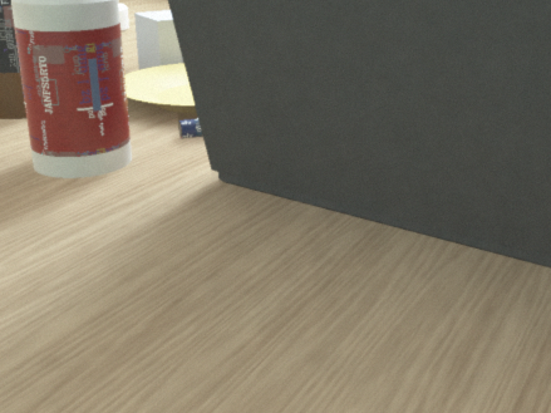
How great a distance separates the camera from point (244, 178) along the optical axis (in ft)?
1.60

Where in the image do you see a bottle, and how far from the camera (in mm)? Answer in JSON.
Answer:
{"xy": [70, 58], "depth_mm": 483}

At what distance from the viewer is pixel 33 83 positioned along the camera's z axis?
49.4 centimetres

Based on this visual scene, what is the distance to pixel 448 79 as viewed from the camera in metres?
0.35

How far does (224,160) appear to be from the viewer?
487mm

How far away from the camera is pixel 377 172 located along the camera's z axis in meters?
0.41

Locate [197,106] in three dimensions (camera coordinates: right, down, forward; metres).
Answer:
(-0.049, -0.064, 0.472)

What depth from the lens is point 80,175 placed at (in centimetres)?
51.3

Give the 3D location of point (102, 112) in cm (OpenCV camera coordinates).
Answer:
(-11.5, -6.3, 50.4)

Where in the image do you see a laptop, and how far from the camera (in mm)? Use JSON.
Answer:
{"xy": [537, 49], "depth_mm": 314}

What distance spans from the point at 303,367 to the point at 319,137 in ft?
0.52

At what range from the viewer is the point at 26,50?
48.7cm

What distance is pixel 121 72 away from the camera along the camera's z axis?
1.684 feet
